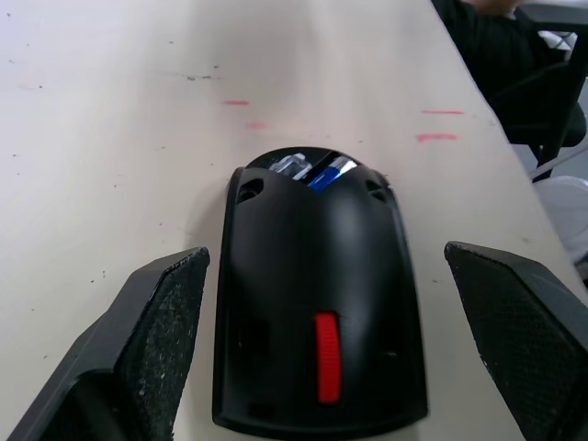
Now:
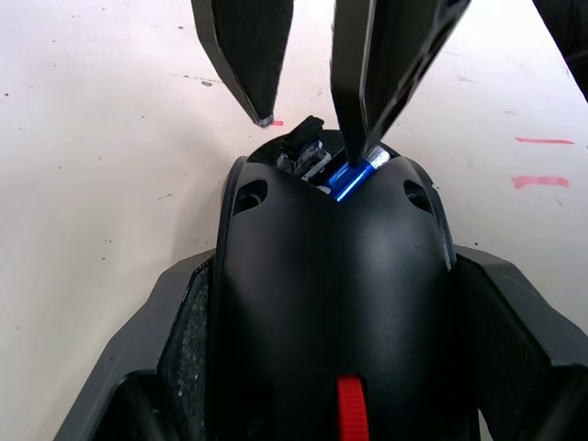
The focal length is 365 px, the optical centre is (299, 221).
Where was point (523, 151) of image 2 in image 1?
[424, 118]
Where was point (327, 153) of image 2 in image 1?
moved
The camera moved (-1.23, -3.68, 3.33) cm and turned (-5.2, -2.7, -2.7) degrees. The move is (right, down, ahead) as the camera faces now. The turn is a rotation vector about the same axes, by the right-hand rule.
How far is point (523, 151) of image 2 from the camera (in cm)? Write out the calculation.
Match in image 1: (424, 118)
Lens distortion: small
Corrected for the turn = (424, 118) rotated by (5.2, 2.7, 2.7) degrees = (453, 86)
Parallax in x = 453 - 523 = -70 px
Pixels from centre = 453 - 299 = 154 px
Depth = (focal length * move right - pixels from centre * move ahead) / parallax = (365 * (-1.23) - 154 * 3.33) / (-70) = (-448.95 - 512.82) / (-70) = -961.77 / (-70) = 13.7 cm
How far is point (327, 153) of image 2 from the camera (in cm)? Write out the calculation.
Match in image 1: it moved, so can't triangulate
Estimated depth: about 10.3 cm
